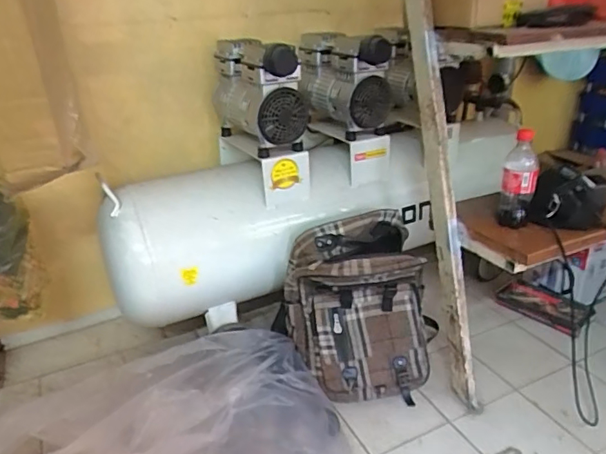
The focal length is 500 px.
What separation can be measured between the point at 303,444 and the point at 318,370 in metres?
0.210

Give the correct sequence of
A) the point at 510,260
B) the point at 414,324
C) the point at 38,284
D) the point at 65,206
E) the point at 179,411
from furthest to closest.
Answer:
1. the point at 65,206
2. the point at 414,324
3. the point at 38,284
4. the point at 510,260
5. the point at 179,411

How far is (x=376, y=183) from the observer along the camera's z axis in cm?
124.9

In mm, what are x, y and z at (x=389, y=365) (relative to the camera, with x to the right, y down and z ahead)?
(189, 304, 1095)

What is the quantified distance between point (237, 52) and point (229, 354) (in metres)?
0.636

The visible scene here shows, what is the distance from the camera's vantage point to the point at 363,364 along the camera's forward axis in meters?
1.092

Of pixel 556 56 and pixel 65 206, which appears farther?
pixel 556 56

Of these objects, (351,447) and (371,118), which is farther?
(371,118)

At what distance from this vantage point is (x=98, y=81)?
3.891ft

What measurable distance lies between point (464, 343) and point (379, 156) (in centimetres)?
47.0

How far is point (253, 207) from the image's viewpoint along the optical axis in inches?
44.55

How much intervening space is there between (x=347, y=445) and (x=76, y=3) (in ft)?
3.612

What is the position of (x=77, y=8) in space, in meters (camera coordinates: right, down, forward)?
(-0.500, -0.486, 1.104)

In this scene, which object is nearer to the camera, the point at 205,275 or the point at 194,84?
the point at 205,275

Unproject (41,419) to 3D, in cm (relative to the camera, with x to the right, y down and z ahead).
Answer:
(-40.3, 29.7, 76.6)

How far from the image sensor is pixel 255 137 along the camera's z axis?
1.129 meters

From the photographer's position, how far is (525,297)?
4.398 feet

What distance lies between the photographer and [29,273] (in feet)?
3.228

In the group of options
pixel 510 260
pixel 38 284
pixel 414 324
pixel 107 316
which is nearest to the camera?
pixel 510 260

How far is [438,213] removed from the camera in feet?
3.392

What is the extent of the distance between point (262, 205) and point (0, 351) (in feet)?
2.684

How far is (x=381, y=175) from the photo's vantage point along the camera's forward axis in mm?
1237

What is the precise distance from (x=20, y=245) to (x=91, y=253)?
0.364m
